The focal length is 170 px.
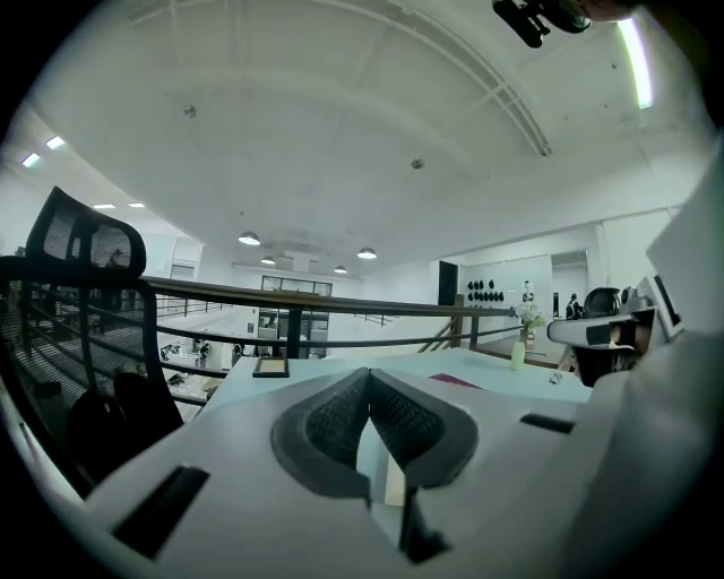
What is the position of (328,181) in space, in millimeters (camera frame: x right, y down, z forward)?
(-731, -2102, 3065)

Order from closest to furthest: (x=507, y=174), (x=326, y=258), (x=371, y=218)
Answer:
(x=507, y=174)
(x=371, y=218)
(x=326, y=258)

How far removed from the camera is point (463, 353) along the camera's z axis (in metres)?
0.870

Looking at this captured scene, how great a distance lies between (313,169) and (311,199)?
2.896 feet

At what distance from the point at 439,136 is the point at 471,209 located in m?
1.475

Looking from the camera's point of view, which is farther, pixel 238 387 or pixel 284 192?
pixel 284 192

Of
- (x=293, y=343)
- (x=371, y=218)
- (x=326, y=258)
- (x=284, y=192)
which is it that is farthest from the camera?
(x=326, y=258)

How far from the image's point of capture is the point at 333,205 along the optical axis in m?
3.775

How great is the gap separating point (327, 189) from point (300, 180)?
23.31 inches

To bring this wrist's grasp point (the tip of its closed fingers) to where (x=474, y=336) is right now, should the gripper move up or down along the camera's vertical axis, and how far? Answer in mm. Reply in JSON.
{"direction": "down", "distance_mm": 368}

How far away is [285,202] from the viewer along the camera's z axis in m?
3.560

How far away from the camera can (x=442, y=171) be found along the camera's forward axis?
266.0 centimetres

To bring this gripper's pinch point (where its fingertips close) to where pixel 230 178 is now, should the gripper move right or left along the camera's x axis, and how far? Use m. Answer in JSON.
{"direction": "left", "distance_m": 2.723}

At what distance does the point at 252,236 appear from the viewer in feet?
10.777

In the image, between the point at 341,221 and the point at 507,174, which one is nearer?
the point at 507,174

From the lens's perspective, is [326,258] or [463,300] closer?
[463,300]

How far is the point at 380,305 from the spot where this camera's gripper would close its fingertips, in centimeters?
79.1

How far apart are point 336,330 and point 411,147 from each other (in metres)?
6.866

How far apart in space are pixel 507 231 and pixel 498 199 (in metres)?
0.621

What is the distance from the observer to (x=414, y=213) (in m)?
4.011

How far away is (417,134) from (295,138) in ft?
6.223

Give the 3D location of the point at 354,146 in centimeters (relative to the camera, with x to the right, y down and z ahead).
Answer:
(-17.1, -227.7, 231.4)

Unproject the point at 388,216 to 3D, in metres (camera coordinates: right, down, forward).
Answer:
(0.602, -1.798, 4.186)

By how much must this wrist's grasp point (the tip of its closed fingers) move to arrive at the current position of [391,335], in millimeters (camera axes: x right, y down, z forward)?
(387, 671, 2335)

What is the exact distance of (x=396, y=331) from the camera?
249.3cm

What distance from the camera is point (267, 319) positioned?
6.775 meters

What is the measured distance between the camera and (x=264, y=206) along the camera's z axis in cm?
355.9
